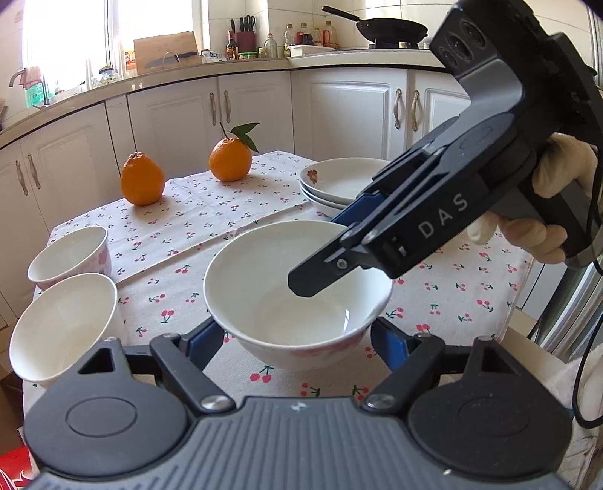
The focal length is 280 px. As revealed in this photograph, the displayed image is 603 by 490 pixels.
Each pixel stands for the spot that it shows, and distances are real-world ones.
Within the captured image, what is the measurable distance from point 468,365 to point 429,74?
920 millimetres

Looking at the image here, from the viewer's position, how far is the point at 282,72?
1107mm

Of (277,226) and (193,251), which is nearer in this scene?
(277,226)

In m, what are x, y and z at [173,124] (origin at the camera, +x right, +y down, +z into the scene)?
(-0.491, -0.509, 0.945)

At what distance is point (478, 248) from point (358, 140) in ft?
2.821

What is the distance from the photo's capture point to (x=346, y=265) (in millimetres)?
124

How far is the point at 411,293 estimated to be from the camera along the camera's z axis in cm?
23.7

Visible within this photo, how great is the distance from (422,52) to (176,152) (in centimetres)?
96.4

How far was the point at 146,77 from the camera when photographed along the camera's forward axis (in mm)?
751

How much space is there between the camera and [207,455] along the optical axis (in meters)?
0.039

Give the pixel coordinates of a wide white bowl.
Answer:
(302, 302)

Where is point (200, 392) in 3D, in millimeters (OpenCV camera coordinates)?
(-25, 35, 63)

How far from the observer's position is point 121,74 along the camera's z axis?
988 millimetres

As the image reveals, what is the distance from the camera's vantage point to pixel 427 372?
0.072 m

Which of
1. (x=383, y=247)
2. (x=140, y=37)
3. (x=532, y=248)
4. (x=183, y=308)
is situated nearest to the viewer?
(x=383, y=247)

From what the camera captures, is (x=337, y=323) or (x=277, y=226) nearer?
(x=337, y=323)

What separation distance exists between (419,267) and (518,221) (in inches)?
5.83

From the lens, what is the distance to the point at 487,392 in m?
0.052
